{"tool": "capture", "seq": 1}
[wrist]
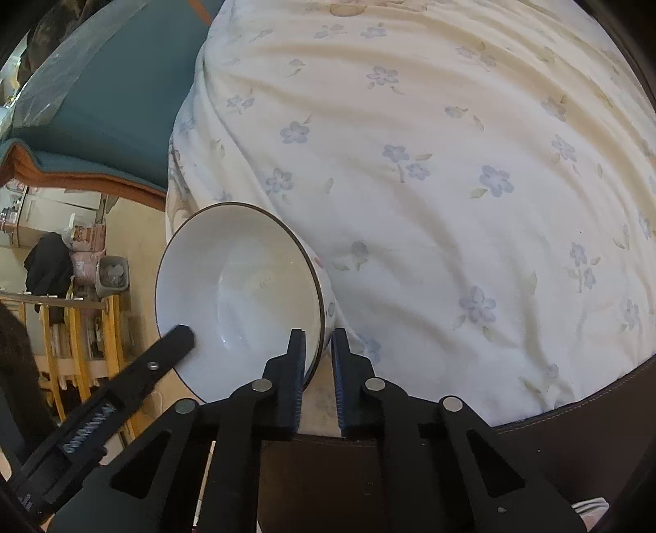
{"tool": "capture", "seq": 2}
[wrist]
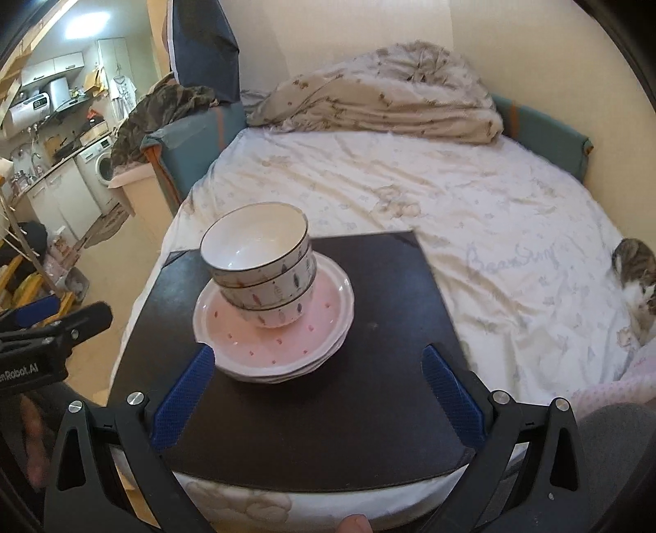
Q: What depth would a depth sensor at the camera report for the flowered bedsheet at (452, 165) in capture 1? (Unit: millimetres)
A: 127
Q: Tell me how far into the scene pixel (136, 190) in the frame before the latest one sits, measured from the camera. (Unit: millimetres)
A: 197
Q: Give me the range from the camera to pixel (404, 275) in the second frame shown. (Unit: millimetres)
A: 365
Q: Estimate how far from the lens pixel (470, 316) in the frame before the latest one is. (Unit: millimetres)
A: 118
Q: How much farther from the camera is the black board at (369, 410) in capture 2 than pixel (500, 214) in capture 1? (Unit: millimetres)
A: 118
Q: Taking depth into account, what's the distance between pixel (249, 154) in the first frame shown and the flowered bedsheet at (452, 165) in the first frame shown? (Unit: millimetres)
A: 147
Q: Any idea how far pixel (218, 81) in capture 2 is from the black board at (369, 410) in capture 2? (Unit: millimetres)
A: 1258
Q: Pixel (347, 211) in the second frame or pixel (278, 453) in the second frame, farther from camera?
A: pixel (347, 211) in the second frame
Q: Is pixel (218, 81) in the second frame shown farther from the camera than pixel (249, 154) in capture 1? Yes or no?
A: Yes.
